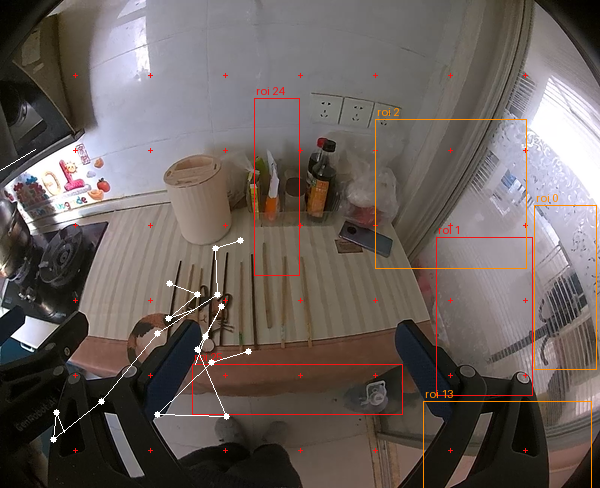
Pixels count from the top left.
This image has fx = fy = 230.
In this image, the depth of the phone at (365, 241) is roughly 0.61 m.
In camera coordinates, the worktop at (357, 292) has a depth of 0.52 m.
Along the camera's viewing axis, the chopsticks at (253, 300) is 0.48 m out.
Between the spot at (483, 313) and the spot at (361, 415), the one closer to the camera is the spot at (483, 313).
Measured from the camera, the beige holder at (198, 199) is 0.45 m away.
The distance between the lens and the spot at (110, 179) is 0.51 m.
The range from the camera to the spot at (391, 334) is 0.46 m.
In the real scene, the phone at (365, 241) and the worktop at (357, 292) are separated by 0.16 m, point to point.
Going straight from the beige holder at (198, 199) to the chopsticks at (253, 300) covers 0.25 m.
